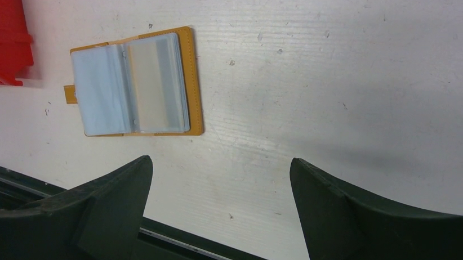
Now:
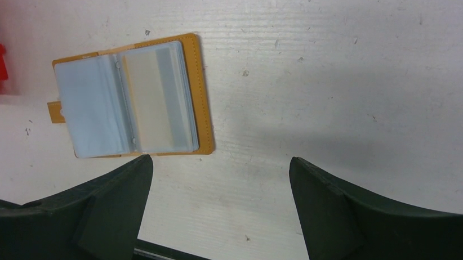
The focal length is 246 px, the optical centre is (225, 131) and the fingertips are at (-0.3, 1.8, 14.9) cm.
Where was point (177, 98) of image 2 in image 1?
[172, 83]
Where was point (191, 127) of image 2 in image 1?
[184, 110]
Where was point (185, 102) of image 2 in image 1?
[179, 88]
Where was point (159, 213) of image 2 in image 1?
[154, 190]
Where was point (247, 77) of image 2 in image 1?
[233, 66]
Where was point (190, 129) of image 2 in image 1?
[183, 112]
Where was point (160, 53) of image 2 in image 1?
[159, 44]
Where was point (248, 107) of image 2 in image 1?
[234, 93]
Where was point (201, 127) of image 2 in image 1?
[193, 111]
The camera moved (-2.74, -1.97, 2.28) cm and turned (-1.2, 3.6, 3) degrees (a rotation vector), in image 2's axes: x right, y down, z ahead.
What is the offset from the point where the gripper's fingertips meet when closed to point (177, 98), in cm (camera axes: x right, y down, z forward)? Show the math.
Same point in image 1: (172, 83)
Lens distortion: small
Without the rotation = (172, 83) rotated by (1.2, -3.6, -3) degrees = (153, 80)
Shift in x = 153 - 177 = -24 px
Pixels from centre = 153 - 225 = -72 px
Depth = (focal length · move right - pixels from centre · move ahead) / shift = (246 · (-2.74) - (-72) · 2.28) / (-24) = (-674.04 - (-164.16)) / (-24) = -509.88 / (-24) = 21.2 cm
Right of the camera = (x - centre x) · depth / focal length = (177 - 225) · 21.2 / 246 = -4.1 cm
Down from the camera = (y - centre y) · depth / focal length = (98 - 131) · 21.2 / 246 = -2.8 cm
Offset = (right, down, depth) - fingertips = (-4.1, -2.8, 21.2) - (-0.3, 1.8, 14.9) = (-3.8, -4.6, 6.3) cm
Is that point where the fingertips would close? no
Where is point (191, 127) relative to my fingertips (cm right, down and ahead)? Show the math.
Same point in image 1: (184, 110)
Lens distortion: small
Without the rotation = (184, 110) rotated by (1.2, -3.6, -3) degrees = (167, 107)
Shift in x = 167 - 191 = -24 px
Pixels from centre = 167 - 225 = -58 px
Depth = (focal length · move right - pixels from centre · move ahead) / shift = (246 · (-2.74) - (-58) · 2.28) / (-24) = (-674.04 - (-132.24)) / (-24) = -541.8 / (-24) = 22.6 cm
Right of the camera = (x - centre x) · depth / focal length = (191 - 225) · 22.6 / 246 = -3.1 cm
Down from the camera = (y - centre y) · depth / focal length = (127 - 131) · 22.6 / 246 = -0.4 cm
Offset = (right, down, depth) - fingertips = (-3.1, -0.4, 22.6) - (-0.3, 1.8, 14.9) = (-2.8, -2.2, 7.7) cm
Is that point where the fingertips would close? no
